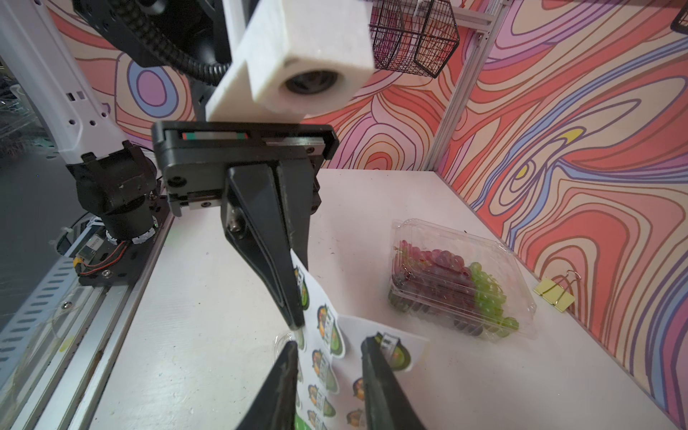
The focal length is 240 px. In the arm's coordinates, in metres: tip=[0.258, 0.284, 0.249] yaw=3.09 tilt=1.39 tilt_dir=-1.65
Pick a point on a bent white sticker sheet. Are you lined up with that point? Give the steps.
Bent white sticker sheet: at (346, 331)
Where the gripper would land, going straight down: (324, 375)
Gap right in the image ≈ 0.004 m
Gap up in the image ≈ 0.005 m
Image right, in the arm's axes = (cos(yaw), sin(yaw)) = (cos(3.09), sin(3.09)) = (-0.999, 0.052)
Image up, in the arm's axes = (-sin(yaw), cos(yaw)) = (-0.052, -0.999)
Move = gap right · image right + gap up · image up = 0.004 · (-0.999, 0.052) + 0.005 · (-0.052, -0.999) = (-0.004, -0.005) m
Target = tip + move = (0.258, 0.284) + (-0.004, -0.005) = (0.254, 0.279) m
Length of the move = √((-0.004)² + (-0.005)²) = 0.006 m
Lined up (within 0.02 m)? 0.006 < 0.02, so yes
